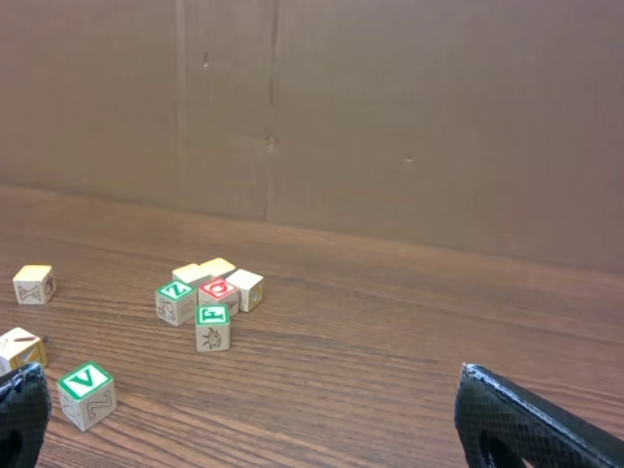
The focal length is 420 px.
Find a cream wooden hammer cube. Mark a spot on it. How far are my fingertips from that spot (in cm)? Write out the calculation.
Where the fingertips would meet: at (248, 387), depth ~ 9.5 cm
Cream wooden hammer cube: at (87, 384), depth ~ 30.4 cm
Forward = object depth - fingertip depth = 30.4 - 9.5 = 20.9 cm
Right of the fingertips ~ -11.7 cm
Down from the fingertips ~ 7.5 cm
Total distance = sqrt(forward**2 + right**2 + down**2) = sqrt(20.9**2 + (-11.7)**2 + 7.5**2) = 25.1 cm
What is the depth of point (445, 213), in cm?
57.3
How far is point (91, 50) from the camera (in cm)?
64.3
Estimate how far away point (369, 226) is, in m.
0.61
